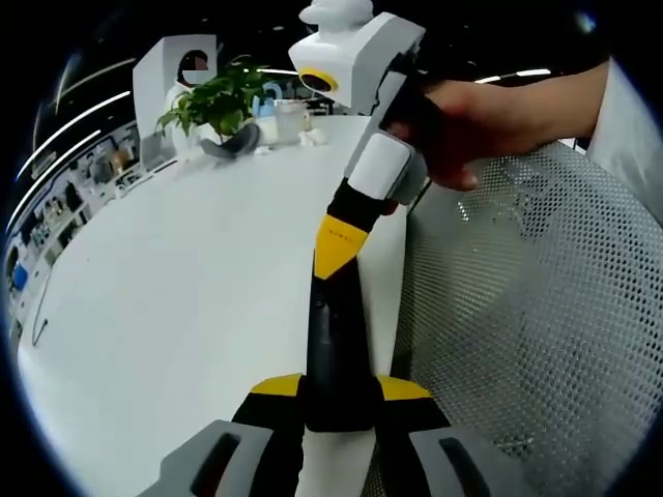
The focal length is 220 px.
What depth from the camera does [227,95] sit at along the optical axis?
1.305 feet

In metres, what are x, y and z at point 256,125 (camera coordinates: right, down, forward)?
(-0.249, -0.404, 0.498)

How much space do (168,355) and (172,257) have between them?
5.42 inches

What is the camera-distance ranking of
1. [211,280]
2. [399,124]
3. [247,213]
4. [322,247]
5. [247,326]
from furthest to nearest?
[247,213] → [211,280] → [247,326] → [322,247] → [399,124]

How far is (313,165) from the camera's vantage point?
40.0 centimetres

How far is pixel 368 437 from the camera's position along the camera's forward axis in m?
0.099

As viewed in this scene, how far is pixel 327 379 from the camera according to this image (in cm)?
10.5

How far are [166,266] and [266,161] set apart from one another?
347 mm

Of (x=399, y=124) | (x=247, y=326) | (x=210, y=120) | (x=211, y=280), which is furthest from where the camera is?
(x=210, y=120)

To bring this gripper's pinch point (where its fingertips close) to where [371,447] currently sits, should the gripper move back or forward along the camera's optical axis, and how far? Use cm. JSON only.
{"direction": "back", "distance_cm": 3.1}

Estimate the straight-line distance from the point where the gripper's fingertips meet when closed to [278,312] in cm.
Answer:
6.2

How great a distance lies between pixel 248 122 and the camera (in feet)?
1.630

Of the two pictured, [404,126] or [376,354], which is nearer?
[404,126]

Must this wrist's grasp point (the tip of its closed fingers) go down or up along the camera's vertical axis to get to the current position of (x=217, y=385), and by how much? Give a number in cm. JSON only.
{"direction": "down", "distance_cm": 3.1}

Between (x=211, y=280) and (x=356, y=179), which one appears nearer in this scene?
(x=356, y=179)

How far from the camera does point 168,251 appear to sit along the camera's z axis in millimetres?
219

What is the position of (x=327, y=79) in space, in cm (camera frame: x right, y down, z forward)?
(-0.9, -11.3, 9.6)

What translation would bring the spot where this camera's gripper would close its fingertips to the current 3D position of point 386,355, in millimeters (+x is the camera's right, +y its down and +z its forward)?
(32, 10, 13)

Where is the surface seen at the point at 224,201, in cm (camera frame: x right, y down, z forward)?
(-19.1, -10.4, 30.3)

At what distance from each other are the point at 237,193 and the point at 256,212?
0.310 feet

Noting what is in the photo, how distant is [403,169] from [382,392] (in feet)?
0.337

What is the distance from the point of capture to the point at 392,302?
0.169 m

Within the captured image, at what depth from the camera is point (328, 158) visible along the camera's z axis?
42.9 centimetres

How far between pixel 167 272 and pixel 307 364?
19.8cm

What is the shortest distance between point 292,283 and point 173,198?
393mm

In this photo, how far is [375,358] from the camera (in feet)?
0.448

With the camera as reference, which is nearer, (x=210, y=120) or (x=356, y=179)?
(x=356, y=179)
